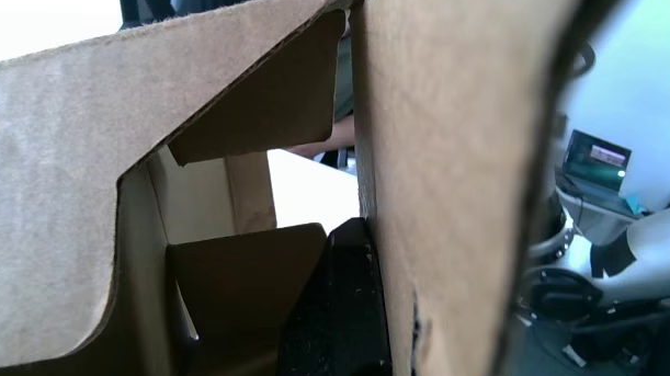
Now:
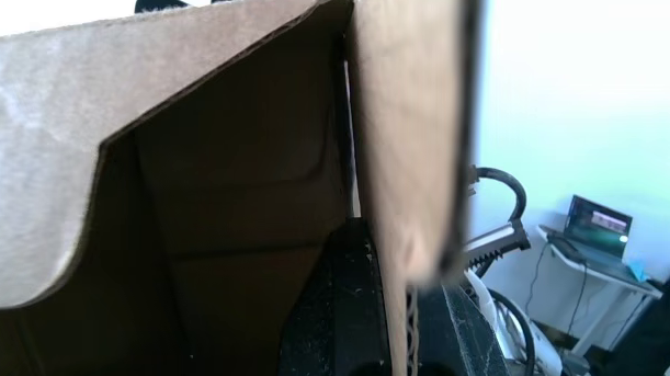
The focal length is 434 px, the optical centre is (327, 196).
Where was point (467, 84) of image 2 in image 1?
on the gripper
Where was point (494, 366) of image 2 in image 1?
on the gripper
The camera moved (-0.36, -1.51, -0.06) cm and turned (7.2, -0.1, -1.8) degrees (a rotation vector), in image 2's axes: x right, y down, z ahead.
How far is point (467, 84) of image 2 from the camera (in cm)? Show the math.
In image 1: it moves with the camera, so can't triangulate
Depth by eye ≈ 4.4 cm
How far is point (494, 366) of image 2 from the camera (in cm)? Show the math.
In image 1: it moves with the camera, so can't triangulate
Depth by eye ≈ 6.2 cm
